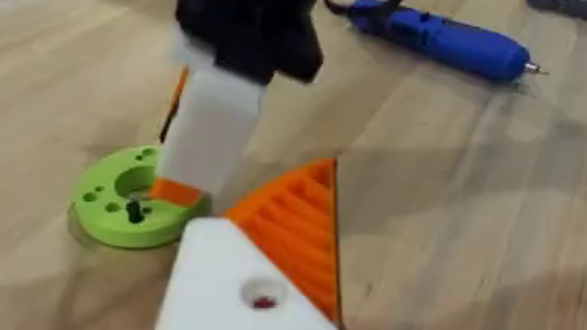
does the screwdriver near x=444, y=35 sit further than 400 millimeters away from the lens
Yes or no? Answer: Yes
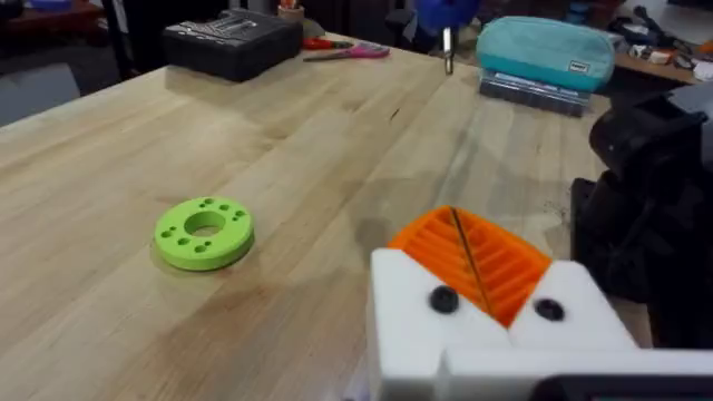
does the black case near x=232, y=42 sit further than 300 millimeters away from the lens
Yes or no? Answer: Yes
